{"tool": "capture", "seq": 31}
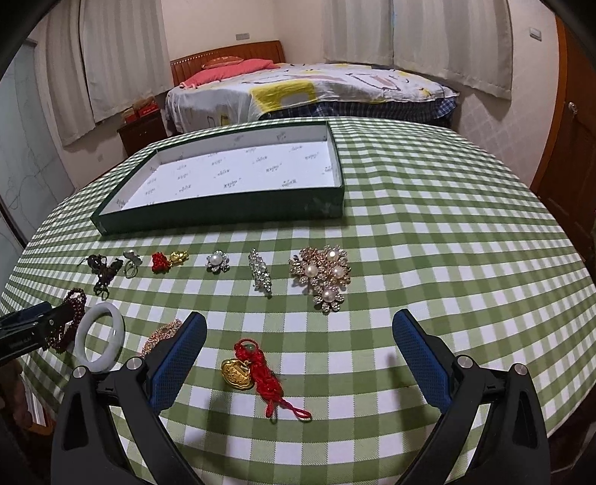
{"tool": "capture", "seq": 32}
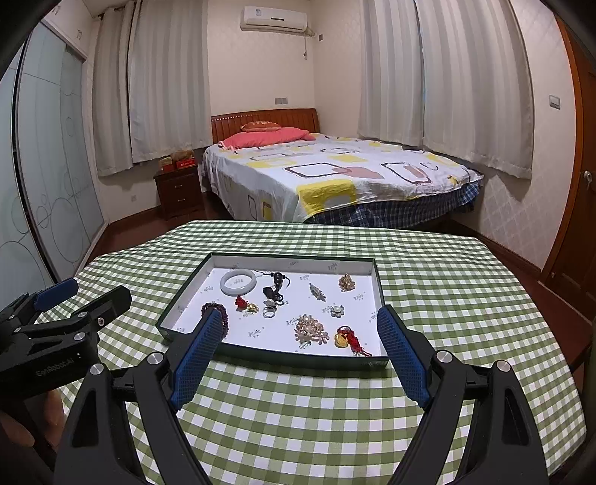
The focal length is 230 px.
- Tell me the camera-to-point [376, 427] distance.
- Estimated at 7.2 in.
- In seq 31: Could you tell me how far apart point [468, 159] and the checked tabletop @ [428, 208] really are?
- Roughly 8.8 in.
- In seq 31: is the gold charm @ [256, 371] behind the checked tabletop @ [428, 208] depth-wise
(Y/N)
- N
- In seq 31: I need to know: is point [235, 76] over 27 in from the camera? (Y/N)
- Y
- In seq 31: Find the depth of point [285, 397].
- 4.5 in from the camera.
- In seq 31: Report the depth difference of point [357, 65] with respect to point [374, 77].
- 21.5 in, approximately.
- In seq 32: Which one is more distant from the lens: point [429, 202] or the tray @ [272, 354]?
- I'd go with point [429, 202].
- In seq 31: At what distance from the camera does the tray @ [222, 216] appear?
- It's roughly 8.8 in from the lens.
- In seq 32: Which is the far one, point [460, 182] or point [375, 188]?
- Point [460, 182], by depth.
